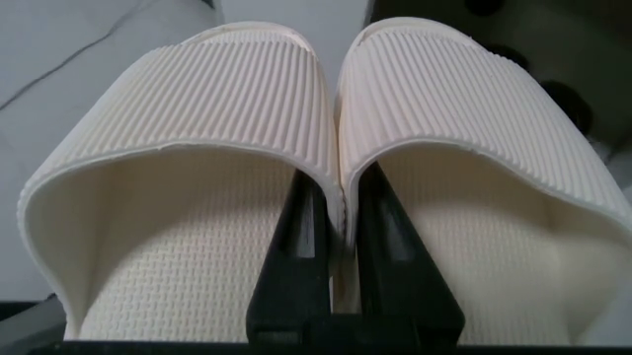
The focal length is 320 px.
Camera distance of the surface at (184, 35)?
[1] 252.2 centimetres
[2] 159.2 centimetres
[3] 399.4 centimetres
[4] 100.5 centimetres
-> 4
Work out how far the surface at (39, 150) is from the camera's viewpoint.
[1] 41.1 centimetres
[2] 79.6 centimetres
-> 2
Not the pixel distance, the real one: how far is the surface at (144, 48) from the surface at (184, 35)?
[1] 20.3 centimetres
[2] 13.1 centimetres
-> 2
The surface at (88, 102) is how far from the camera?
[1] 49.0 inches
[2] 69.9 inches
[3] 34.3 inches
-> 3
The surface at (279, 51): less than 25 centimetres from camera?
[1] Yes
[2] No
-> 1
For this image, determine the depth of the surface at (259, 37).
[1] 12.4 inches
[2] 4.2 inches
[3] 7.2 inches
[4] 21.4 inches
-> 3
